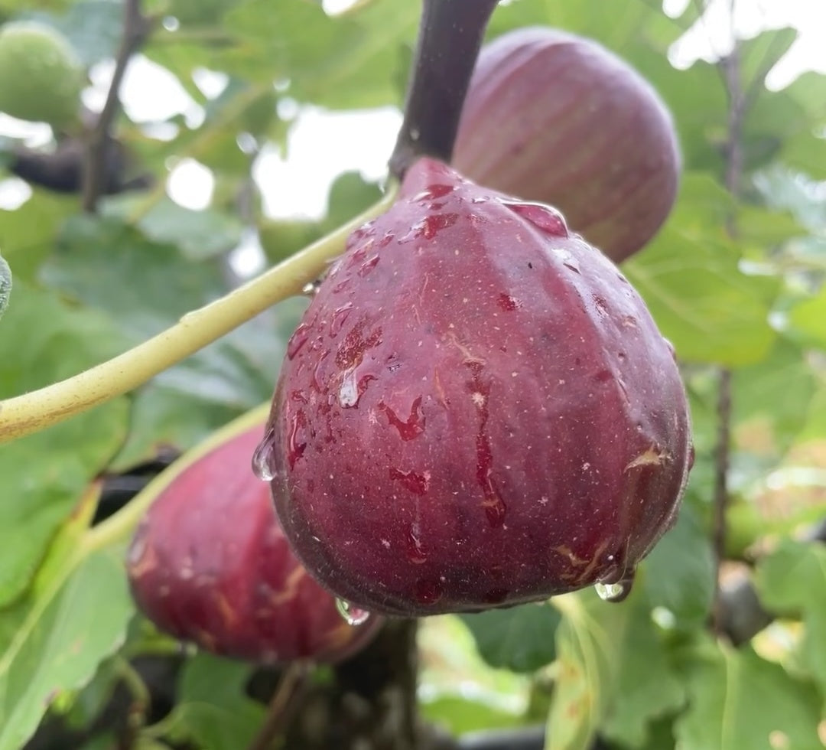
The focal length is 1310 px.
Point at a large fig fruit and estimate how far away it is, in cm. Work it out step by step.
Location: (473, 410)
Endpoints: (460, 608), (486, 188)
Apparent size = √((486 - 460)² + (608 - 188)²) = 421 px
Real size ≈ 4.9 cm
Depth = focal length · real size / apparent size = 1310 · 4.9 / 421 = 15.2 cm
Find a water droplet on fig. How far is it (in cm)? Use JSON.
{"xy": [540, 216], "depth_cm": 16.3}
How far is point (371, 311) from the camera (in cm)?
15.2
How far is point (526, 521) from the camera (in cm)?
14.9
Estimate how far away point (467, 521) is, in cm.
14.9
